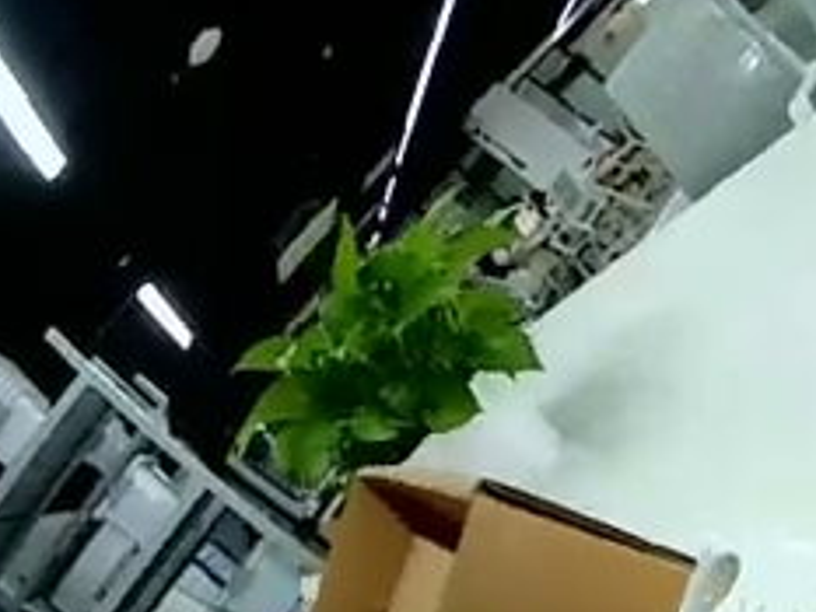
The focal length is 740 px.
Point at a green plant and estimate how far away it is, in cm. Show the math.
Location: (372, 375)
Edges: (340, 226), (418, 439)
Span in pixels = sqrt((418 - 340)^2 + (439 - 226)^2) = 227 px
Actual span ≈ 22.3 cm
Distance = focal length * actual span / span in pixels = 740 * 22.3 / 227 = 72.7 cm
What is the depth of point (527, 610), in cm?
10.5
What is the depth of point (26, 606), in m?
3.249
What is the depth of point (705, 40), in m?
1.532
